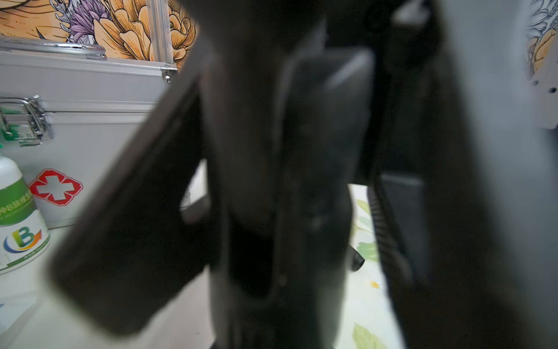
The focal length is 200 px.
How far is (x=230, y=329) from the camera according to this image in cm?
5.9

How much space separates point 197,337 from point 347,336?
0.117 metres

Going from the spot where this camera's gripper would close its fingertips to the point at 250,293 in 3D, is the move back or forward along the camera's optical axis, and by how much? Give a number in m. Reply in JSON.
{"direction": "back", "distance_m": 0.038}

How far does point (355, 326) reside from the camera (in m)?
0.163

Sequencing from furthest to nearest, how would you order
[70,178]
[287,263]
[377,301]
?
1. [70,178]
2. [377,301]
3. [287,263]

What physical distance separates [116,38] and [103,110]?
17.45 inches

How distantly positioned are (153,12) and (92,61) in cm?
53.5

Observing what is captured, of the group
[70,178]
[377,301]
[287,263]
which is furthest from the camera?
[70,178]

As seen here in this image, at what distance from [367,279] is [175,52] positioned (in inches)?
28.94

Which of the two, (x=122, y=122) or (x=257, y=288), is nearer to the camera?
(x=257, y=288)

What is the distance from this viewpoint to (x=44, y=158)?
0.619 ft

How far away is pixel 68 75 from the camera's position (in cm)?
17.4

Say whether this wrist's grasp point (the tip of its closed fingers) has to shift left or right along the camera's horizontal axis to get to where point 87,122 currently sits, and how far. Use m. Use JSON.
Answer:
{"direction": "left", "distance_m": 0.182}

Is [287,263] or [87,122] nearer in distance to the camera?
[287,263]

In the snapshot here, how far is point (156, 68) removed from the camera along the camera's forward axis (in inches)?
7.79

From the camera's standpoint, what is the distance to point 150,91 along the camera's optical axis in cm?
20.2

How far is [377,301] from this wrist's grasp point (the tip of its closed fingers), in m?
0.146

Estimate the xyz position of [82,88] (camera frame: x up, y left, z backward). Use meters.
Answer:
(0.070, 0.176, -0.181)

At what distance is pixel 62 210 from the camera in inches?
8.33

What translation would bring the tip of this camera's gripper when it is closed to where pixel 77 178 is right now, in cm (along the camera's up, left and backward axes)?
(4.1, 20.7, -11.1)

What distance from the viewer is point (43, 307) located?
6.04 inches

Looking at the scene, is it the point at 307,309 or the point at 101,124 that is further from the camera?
the point at 101,124

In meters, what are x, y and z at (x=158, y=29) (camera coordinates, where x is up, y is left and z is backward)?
(0.387, 0.340, -0.579)

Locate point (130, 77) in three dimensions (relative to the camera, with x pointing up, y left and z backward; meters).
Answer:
(0.084, 0.140, -0.192)

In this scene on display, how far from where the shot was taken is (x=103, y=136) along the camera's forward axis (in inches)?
7.91

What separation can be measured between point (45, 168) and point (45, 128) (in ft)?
0.129
